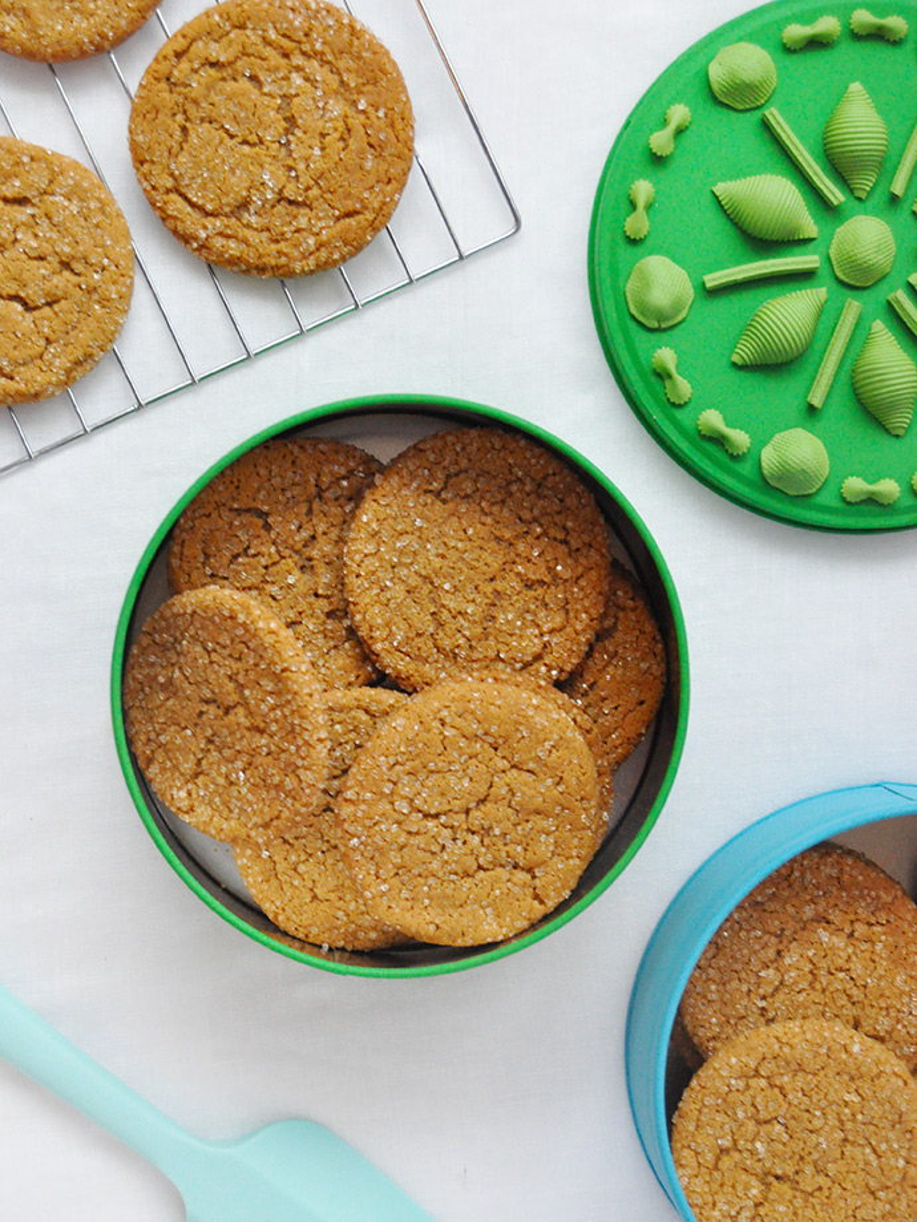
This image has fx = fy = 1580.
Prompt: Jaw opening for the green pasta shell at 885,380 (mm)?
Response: 21 mm

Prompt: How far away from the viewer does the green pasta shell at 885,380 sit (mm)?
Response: 526 mm

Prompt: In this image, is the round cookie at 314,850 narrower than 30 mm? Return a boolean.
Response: False

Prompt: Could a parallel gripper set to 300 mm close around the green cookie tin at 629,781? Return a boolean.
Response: True

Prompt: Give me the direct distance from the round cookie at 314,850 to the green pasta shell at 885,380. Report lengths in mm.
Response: 244 mm

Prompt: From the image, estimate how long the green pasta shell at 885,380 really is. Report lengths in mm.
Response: 39 mm

